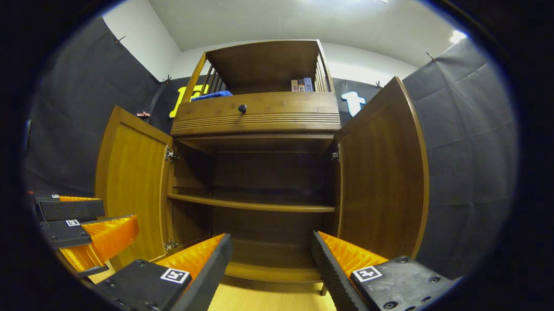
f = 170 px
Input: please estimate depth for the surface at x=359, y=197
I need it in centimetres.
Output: 29.3 centimetres.
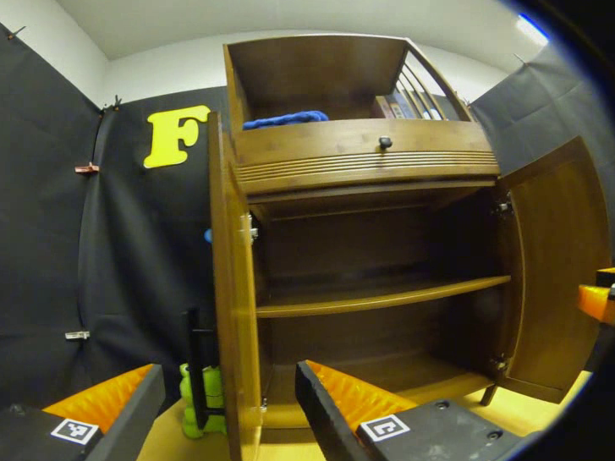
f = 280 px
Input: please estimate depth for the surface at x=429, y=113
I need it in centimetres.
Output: 73.4 centimetres.
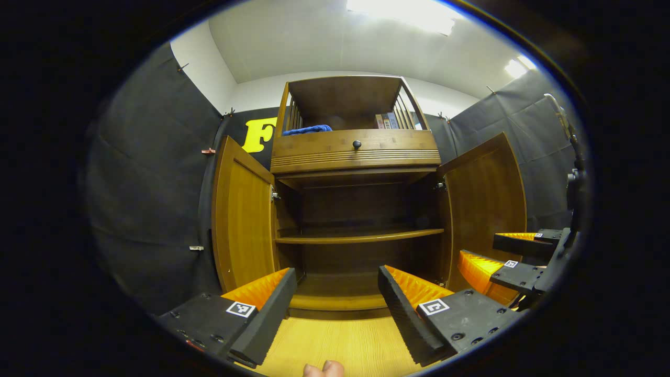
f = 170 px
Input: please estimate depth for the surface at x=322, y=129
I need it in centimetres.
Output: 59.1 centimetres.
